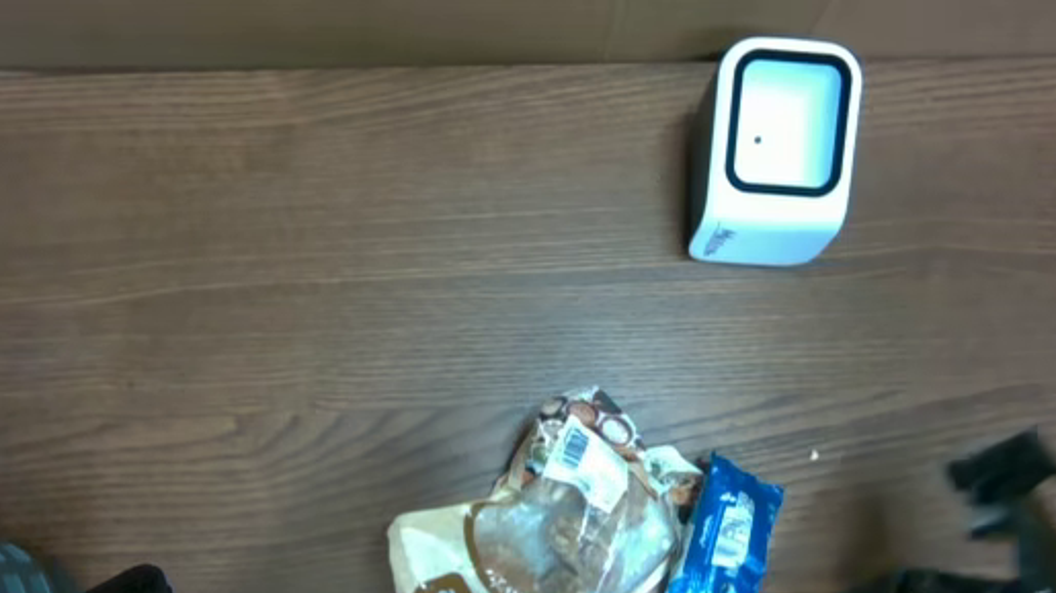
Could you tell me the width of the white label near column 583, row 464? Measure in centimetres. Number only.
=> 3.1
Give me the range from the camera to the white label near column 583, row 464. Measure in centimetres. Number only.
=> 40.1
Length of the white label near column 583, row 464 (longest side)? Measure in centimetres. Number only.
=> 5.0
